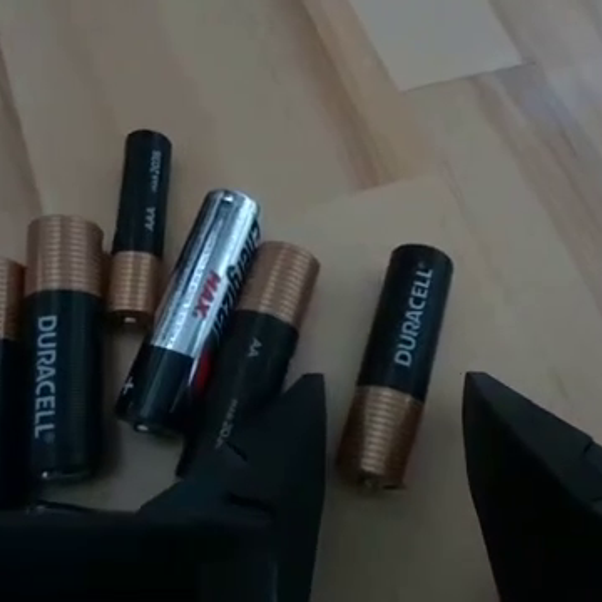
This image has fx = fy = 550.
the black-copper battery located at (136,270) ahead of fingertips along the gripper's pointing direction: 0.7 cm
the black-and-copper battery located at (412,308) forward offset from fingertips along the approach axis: 0.5 cm
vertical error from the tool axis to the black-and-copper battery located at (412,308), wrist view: Up by 1.7 cm
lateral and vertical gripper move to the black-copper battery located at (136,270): Left by 4.9 cm and up by 2.4 cm
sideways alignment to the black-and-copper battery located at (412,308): Right by 0.5 cm
